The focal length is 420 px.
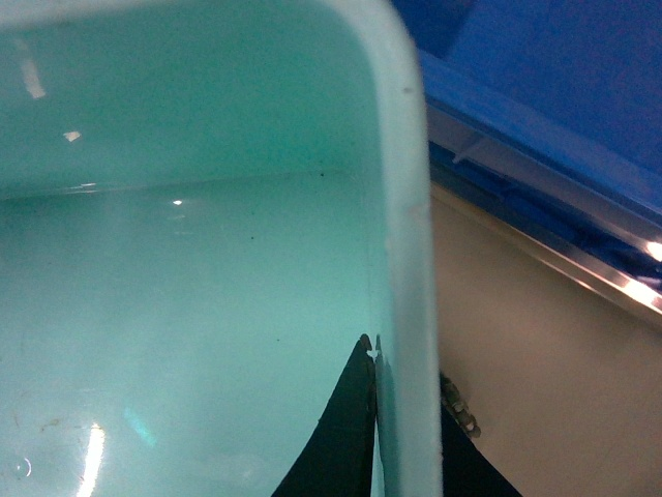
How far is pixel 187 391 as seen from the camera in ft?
0.490

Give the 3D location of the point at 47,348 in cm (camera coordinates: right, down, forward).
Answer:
(-11.1, 3.5, 16.0)

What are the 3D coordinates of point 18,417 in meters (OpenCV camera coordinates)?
(-0.123, 0.062, 0.162)

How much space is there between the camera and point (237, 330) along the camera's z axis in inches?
5.68

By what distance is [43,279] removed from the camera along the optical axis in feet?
0.514

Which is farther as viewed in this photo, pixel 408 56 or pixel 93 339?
pixel 93 339

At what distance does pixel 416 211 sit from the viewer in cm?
6.2

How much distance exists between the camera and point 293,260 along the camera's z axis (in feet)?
0.449

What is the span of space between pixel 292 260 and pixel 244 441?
0.066 m

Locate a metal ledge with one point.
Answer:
[559,259]

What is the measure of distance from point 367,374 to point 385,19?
6.3 centimetres

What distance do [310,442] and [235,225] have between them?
8.6cm

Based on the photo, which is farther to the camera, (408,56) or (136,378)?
(136,378)

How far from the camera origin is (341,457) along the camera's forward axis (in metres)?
0.064

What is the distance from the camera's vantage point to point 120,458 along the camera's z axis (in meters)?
0.155

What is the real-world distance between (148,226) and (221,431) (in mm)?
77

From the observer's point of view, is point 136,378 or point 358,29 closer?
point 358,29

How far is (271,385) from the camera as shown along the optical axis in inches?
5.59
